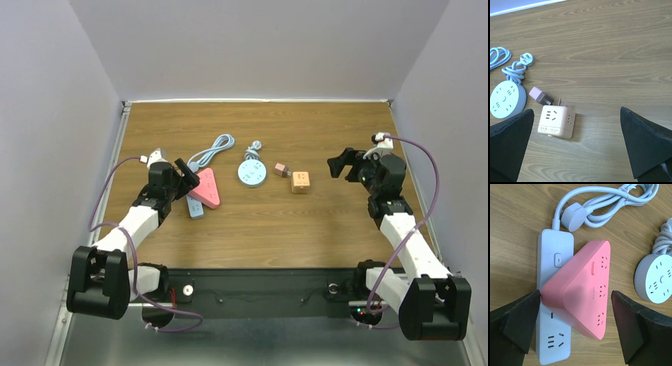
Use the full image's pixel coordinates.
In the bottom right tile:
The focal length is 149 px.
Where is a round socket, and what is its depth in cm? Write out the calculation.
Location: (656, 279)
Endpoints: (650, 301), (661, 255)
Size in the image = sqrt((661 - 650)^2 + (301 - 255)^2) = 47 px
Physical size ≈ 9.2 cm
Distance from the camera = focal length * physical size / size in the image = 149 * 9.2 / 47 = 29.2 cm
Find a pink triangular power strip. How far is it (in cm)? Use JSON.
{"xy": [584, 290], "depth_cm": 17.3}
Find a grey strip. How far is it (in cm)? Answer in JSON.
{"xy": [555, 330], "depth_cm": 19.1}
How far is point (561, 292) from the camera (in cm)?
14.6
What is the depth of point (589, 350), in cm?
25.5
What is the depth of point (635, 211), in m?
0.291
